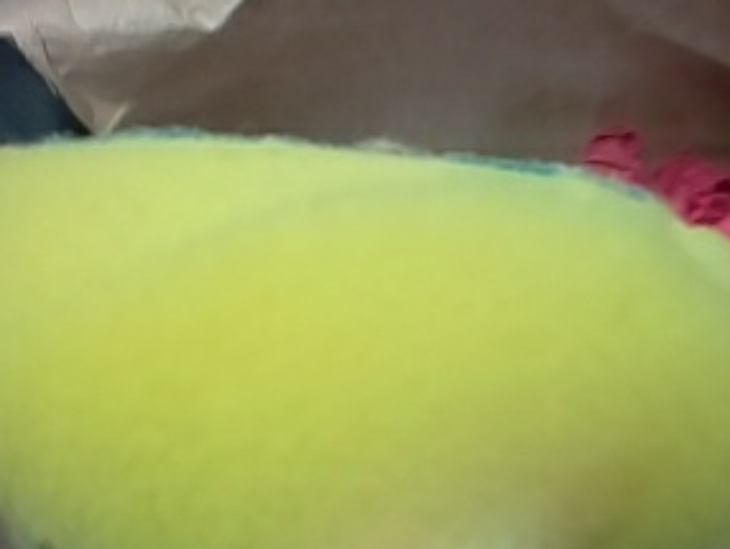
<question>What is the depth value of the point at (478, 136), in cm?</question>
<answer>22.6 cm</answer>
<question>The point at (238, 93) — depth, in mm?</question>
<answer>210 mm</answer>
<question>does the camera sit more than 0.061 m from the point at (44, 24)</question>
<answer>yep</answer>
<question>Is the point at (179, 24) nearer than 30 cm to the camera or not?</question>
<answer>yep</answer>
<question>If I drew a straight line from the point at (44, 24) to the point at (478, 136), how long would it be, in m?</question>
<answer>0.120 m</answer>
